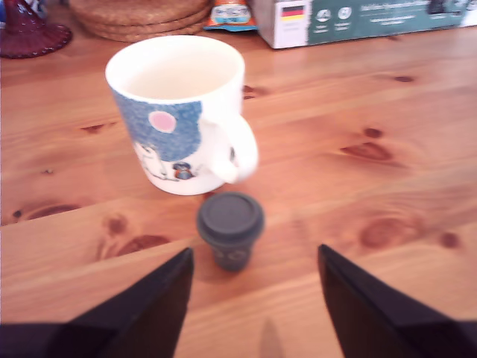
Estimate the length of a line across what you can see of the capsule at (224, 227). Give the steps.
Physical size: about 3.3 cm
Opposite edges: (198, 215), (255, 241)
Apparent size = sqrt((255 - 198)^2 + (241 - 215)^2) = 63 px
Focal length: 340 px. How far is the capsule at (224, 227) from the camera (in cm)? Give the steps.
Distance = focal length * physical size / apparent size = 340 * 3.3 / 63 = 17.8 cm
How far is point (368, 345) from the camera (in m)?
0.09
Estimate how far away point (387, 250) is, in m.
0.21
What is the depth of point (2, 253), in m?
0.20
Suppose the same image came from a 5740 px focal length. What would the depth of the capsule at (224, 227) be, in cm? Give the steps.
Distance = focal length * physical size / apparent size = 5740 * 3.3 / 63 = 300.7 cm
